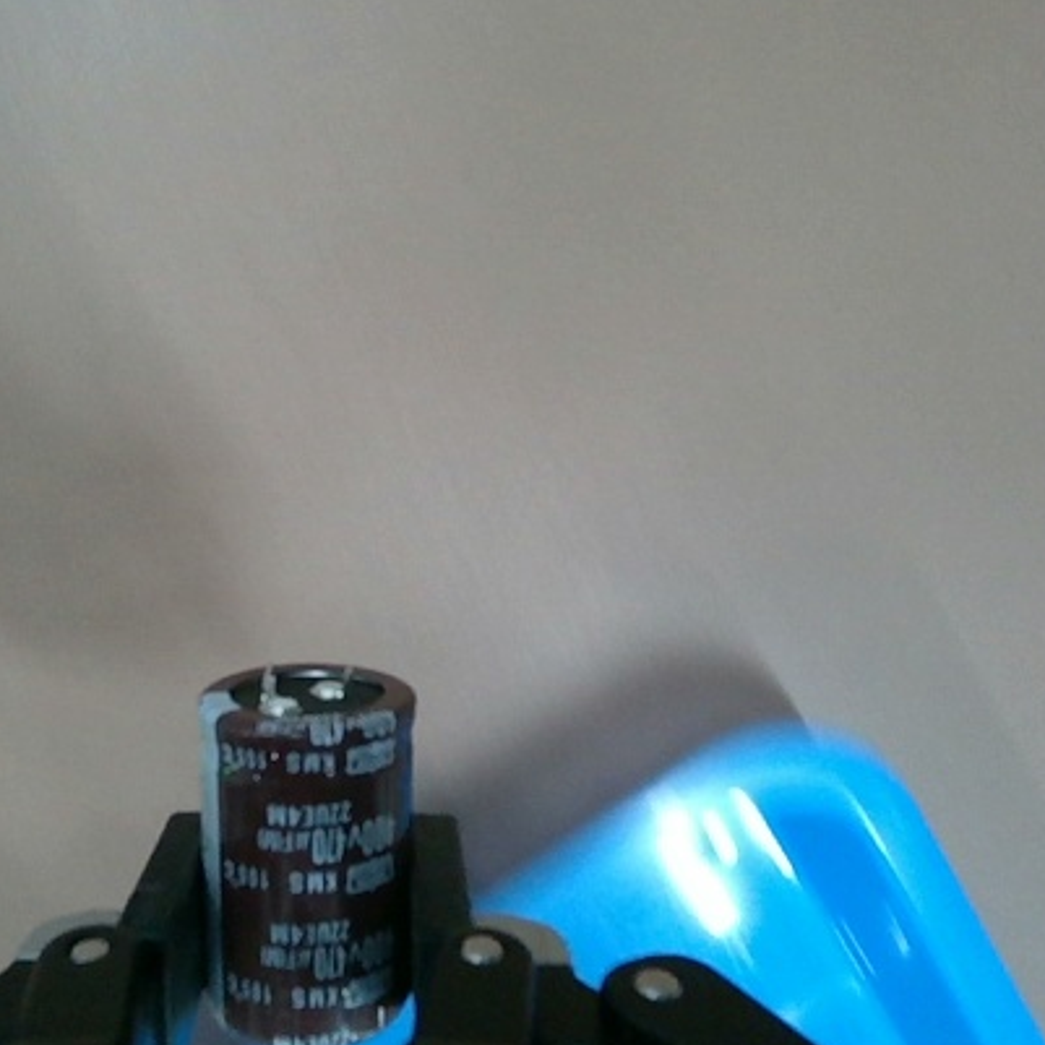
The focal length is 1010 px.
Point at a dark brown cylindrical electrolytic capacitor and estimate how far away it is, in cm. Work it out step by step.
Location: (308, 863)
Edges: (204, 858), (407, 858)
Size in the image = 407 - 204 = 203 px
True size ~ 2.8 cm
Depth = focal length * true size / size in the image = 1010 * 2.8 / 203 = 13.9 cm
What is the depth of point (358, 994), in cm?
13.4
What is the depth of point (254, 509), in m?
0.219
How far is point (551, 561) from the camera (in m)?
0.230
